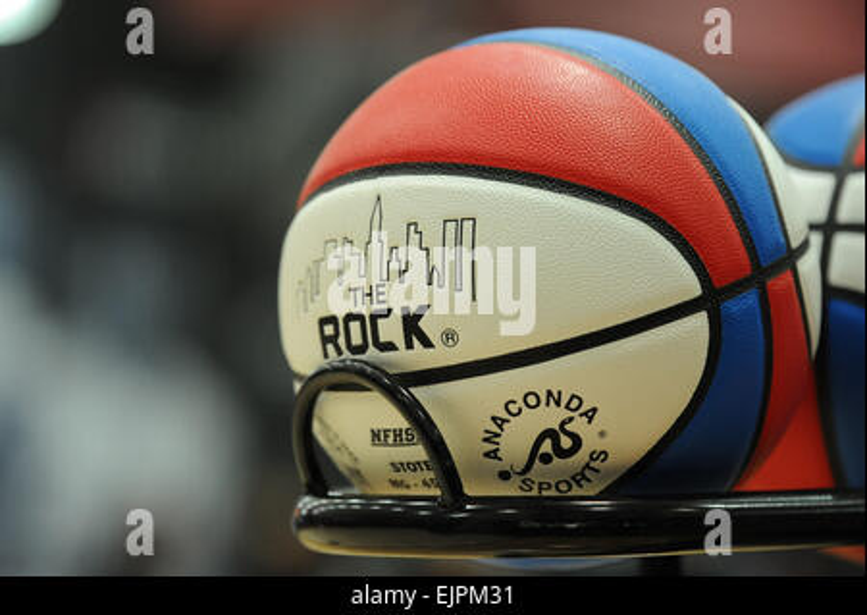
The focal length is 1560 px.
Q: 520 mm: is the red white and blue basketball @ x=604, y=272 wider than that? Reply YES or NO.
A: NO
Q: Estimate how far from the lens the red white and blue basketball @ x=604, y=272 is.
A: 67.8 cm
